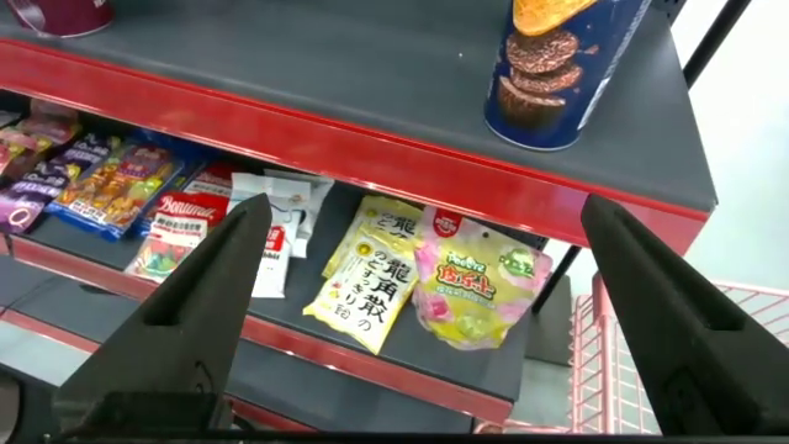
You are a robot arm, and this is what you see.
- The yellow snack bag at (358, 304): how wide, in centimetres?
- 12.3 centimetres
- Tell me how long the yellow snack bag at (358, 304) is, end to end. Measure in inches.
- 7.2 inches
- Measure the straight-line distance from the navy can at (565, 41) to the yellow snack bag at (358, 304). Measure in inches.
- 20.4 inches
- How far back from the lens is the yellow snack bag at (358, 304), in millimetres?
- 649 millimetres
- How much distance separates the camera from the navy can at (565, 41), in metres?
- 0.207 metres
